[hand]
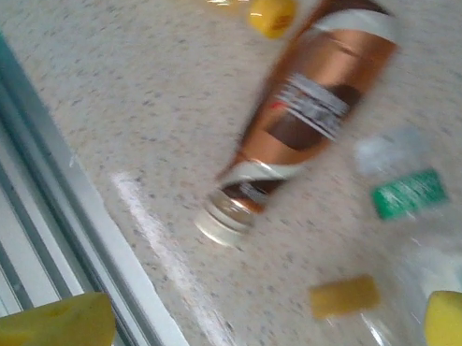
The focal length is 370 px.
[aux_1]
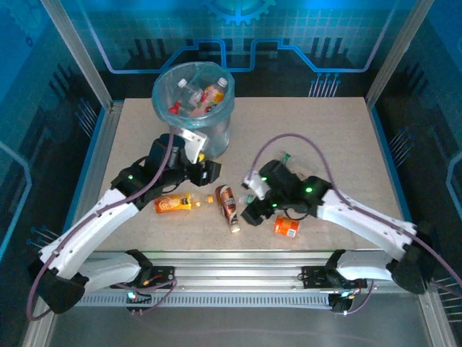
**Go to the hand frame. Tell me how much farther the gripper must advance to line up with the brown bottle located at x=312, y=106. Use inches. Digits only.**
5.0

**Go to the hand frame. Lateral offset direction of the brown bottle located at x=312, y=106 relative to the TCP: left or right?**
right

